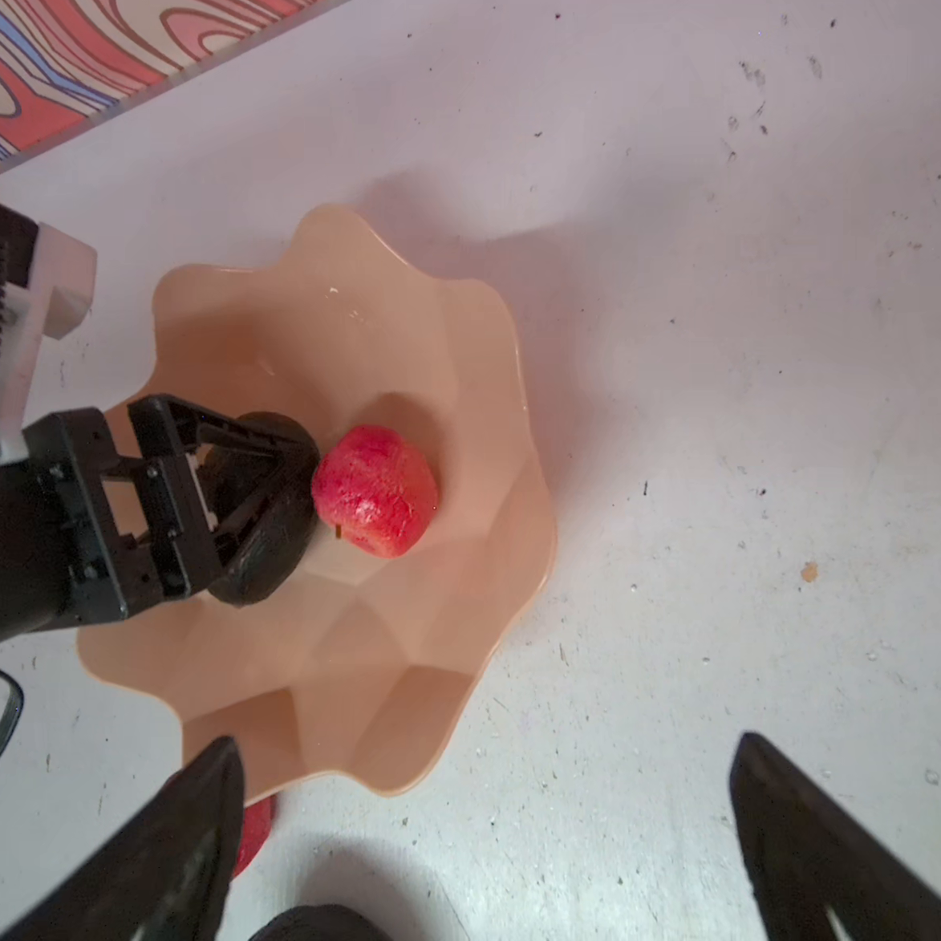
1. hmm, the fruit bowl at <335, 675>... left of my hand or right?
Left
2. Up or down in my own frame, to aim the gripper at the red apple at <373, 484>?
Down
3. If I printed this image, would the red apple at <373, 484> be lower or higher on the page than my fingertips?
Higher
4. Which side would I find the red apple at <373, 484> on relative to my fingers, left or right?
Left
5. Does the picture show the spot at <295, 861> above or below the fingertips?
Below
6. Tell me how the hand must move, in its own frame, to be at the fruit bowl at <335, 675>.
Left: 2.8 inches, down: 4.9 inches and forward: 5.3 inches
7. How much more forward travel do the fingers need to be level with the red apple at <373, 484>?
6.4 inches
